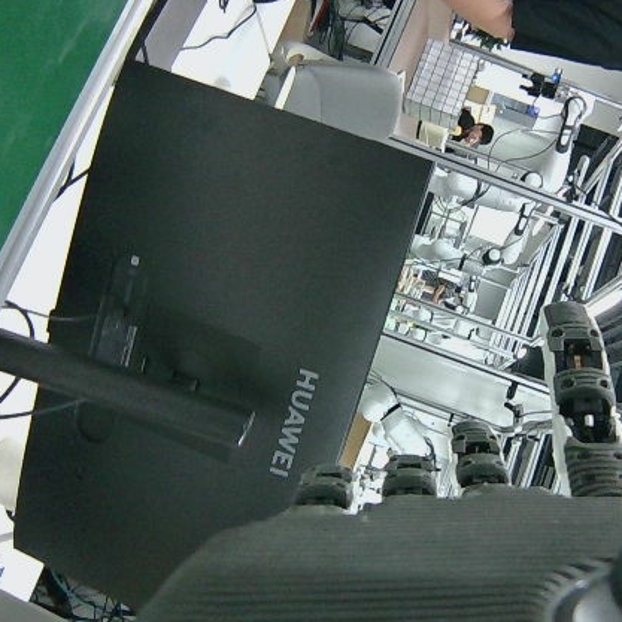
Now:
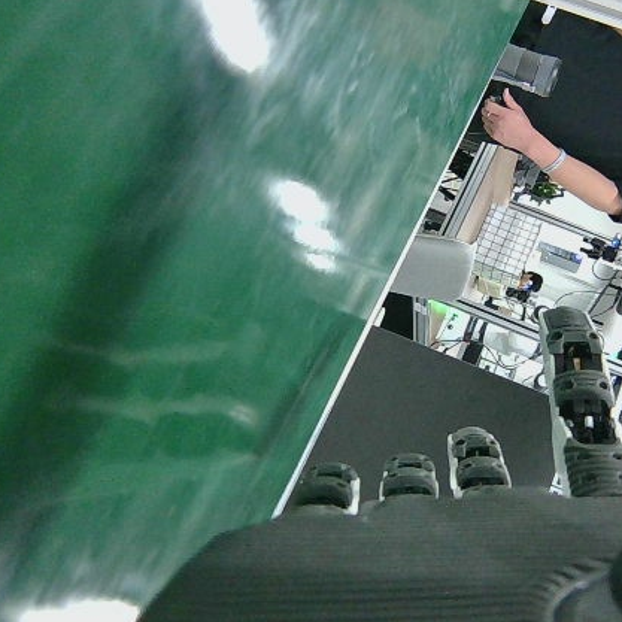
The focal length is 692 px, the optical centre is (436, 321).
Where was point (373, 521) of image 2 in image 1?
on the gripper
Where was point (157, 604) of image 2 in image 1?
on the gripper
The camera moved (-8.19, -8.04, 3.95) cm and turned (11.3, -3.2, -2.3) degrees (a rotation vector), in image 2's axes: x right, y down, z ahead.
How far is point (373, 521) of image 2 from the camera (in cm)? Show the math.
In image 1: it moves with the camera, so can't triangulate
Depth: about 11.0 cm
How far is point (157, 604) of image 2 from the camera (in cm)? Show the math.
In image 1: it moves with the camera, so can't triangulate
Depth: about 9.8 cm
